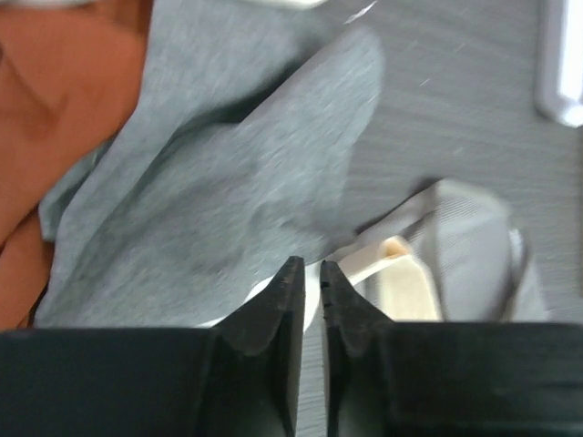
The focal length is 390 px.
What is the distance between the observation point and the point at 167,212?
0.17 m

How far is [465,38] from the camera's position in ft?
0.88

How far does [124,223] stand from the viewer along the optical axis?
166 millimetres

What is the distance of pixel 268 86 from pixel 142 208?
0.250ft

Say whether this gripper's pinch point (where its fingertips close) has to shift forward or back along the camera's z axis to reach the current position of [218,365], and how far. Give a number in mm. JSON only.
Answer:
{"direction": "back", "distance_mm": 113}

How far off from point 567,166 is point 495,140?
10.1 centimetres

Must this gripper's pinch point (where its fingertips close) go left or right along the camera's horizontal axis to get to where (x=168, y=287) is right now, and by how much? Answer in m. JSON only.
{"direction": "left", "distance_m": 0.063}

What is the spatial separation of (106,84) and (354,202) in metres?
0.14

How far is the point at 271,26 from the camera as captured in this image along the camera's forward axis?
173mm

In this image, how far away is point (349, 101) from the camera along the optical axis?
7.71 inches

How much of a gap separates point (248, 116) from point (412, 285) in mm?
131

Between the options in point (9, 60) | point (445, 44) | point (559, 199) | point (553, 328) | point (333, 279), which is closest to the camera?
point (553, 328)

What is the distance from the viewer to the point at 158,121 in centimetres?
14.8

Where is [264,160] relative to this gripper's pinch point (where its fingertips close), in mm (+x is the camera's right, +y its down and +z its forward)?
(-18, -43, 17)

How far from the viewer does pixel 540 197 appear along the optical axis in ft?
1.04

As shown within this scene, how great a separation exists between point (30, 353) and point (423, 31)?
10.88 inches

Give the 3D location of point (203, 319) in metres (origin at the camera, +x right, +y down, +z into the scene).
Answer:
(-0.043, 0.049, 0.195)

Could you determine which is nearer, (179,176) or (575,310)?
(179,176)

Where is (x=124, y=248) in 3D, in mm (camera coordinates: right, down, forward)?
(-69, 12, 168)

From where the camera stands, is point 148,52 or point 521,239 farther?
point 521,239

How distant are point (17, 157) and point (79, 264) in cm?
4.5

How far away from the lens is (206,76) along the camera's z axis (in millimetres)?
153

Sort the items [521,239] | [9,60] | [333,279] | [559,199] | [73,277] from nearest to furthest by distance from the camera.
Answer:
1. [333,279]
2. [9,60]
3. [73,277]
4. [521,239]
5. [559,199]

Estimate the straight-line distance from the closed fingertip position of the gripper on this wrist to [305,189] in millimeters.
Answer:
79

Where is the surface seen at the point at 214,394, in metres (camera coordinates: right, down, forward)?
(-0.007, 0.016, 0.035)

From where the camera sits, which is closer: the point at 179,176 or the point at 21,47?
the point at 21,47

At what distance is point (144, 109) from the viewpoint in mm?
144
